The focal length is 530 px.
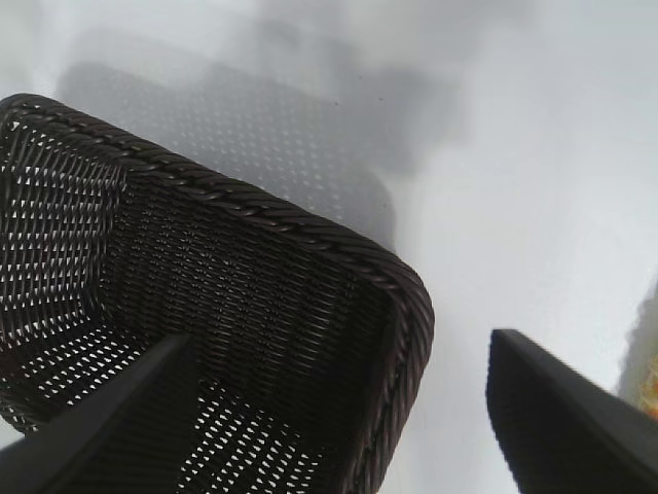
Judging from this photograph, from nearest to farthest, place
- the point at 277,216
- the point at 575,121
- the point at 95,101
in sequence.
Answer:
the point at 277,216 → the point at 575,121 → the point at 95,101

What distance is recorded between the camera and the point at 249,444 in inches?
12.64

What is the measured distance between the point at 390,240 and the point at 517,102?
10.6cm

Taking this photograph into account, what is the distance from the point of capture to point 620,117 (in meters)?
0.28

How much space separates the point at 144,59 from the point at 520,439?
354mm

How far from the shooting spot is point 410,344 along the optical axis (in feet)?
0.70

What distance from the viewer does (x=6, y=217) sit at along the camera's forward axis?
12.43 inches

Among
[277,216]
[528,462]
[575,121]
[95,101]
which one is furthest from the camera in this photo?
[95,101]

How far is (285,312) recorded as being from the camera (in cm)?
33.3

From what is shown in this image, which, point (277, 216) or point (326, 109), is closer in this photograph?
point (277, 216)

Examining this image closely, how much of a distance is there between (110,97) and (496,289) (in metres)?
0.29

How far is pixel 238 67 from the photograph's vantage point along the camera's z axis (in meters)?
0.35

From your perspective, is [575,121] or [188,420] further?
[575,121]

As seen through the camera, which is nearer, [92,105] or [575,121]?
[575,121]

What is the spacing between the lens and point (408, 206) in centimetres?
31.4

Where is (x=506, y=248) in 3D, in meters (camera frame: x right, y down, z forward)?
(0.098, 0.007, 0.298)

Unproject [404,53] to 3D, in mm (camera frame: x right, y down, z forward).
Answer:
(43, -109, 317)

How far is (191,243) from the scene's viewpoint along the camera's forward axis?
354mm

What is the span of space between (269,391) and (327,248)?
0.15m

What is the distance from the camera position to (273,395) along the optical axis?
335 mm

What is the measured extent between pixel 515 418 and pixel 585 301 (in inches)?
8.08

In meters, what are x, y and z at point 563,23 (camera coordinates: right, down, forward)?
(0.127, -0.116, 0.292)

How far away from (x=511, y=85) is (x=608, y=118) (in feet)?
0.17
